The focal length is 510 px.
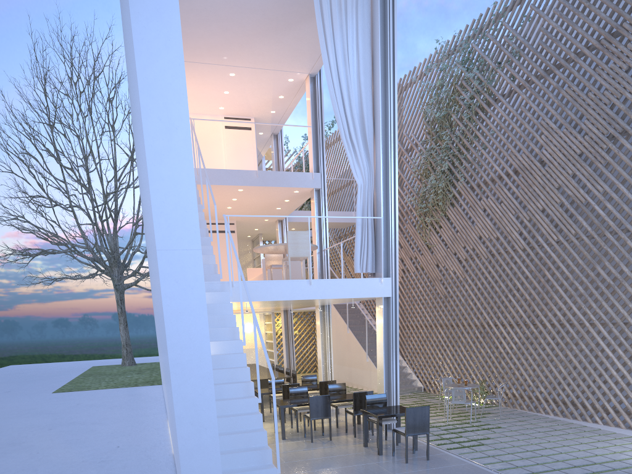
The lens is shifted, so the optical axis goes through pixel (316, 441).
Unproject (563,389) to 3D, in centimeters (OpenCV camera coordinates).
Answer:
(248, -52, 510)

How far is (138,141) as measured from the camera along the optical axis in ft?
11.9

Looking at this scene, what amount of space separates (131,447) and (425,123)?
536cm

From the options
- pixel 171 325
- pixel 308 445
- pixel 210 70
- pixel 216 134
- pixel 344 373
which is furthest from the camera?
pixel 344 373

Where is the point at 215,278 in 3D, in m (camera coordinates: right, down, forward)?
(-0.88, -1.42, 4.42)

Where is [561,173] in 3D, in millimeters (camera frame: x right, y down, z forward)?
(2298, -2511, 4756)

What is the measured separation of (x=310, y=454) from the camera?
13.5 ft

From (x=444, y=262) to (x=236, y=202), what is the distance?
275cm

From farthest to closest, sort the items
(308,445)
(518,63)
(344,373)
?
1. (344,373)
2. (518,63)
3. (308,445)

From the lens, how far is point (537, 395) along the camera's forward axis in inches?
210

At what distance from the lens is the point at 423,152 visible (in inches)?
252

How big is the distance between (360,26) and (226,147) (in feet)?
10.3

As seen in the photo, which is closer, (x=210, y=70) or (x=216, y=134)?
(x=210, y=70)

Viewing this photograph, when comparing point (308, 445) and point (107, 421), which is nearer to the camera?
point (308, 445)

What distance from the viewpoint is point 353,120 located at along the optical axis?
4235 millimetres

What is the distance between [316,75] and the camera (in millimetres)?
5709

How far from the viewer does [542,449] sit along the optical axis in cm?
396

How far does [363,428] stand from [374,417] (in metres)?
0.18

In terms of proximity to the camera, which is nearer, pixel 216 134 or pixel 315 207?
pixel 315 207

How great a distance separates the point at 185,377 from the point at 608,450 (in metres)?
3.21

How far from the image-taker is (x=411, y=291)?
280 inches

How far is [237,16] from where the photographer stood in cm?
456

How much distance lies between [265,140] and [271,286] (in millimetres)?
4781
